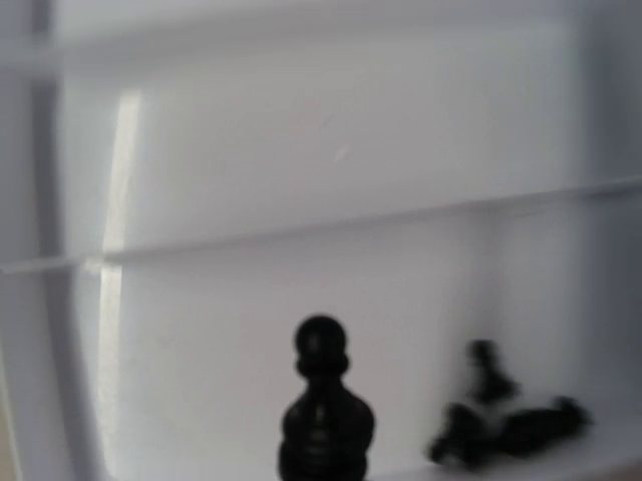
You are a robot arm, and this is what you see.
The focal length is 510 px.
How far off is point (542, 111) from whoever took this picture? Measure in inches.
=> 7.7 in
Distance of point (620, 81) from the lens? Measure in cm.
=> 19.8 cm
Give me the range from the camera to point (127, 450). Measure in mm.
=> 187 mm
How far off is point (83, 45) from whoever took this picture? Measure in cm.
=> 19.0 cm
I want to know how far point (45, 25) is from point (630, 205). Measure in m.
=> 0.258 m
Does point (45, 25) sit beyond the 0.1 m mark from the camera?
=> yes
